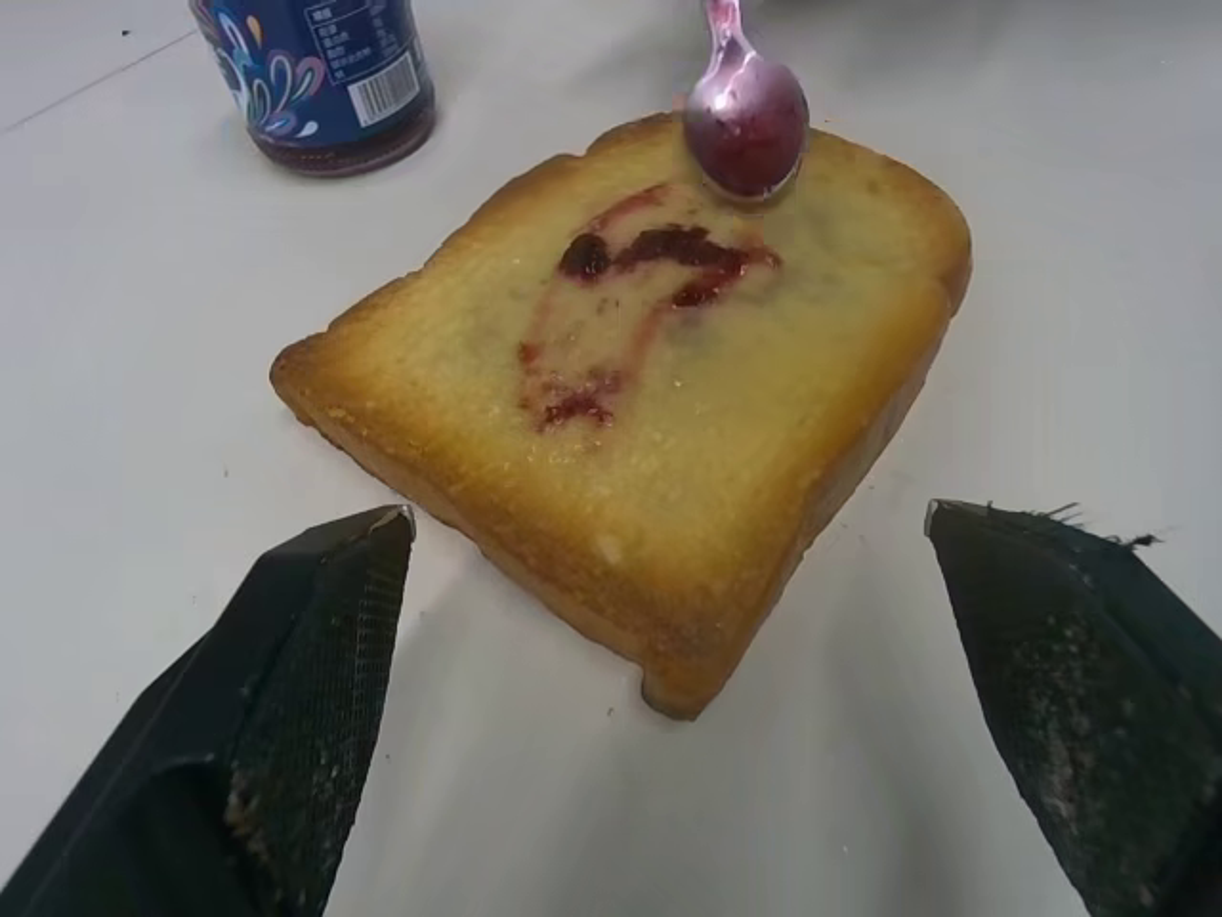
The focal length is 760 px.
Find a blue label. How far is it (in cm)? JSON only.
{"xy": [319, 71], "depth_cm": 19.5}
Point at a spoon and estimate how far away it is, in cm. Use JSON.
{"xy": [745, 113], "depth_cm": 16.2}
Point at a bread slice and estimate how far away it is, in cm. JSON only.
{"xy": [642, 411], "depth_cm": 13.7}
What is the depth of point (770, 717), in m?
0.124
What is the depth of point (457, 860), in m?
0.115
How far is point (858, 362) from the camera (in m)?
0.142
